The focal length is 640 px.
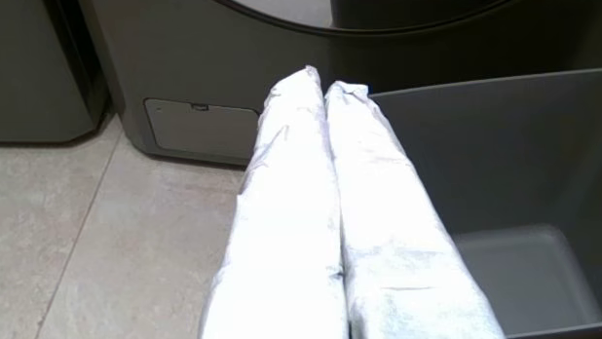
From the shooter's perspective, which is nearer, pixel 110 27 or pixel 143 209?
pixel 110 27

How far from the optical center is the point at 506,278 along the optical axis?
33.88 inches

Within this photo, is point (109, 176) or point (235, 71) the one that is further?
point (109, 176)

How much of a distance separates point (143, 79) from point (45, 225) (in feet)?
0.90

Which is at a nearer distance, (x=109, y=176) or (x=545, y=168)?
(x=545, y=168)

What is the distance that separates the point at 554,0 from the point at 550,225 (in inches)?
13.09

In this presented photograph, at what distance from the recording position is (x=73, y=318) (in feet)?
2.73

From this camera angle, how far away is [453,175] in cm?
77.3

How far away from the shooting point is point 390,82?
0.78 m

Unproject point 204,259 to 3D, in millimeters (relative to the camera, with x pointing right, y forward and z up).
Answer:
(-134, 883, -124)

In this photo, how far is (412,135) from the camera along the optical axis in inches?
27.78

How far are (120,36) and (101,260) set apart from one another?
316 millimetres

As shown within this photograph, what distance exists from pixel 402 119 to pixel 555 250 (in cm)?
34.1

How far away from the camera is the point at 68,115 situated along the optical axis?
94.3cm

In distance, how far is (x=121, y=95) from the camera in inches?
34.53

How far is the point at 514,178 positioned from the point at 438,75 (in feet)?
0.53

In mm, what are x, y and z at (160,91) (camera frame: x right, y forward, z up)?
(-189, 841, 105)

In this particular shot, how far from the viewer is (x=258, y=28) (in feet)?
2.39

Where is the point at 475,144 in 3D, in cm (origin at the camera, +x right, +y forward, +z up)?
(19.7, 73.5, 2.9)

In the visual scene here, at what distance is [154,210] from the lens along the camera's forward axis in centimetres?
93.0

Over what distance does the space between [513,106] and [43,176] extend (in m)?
0.69
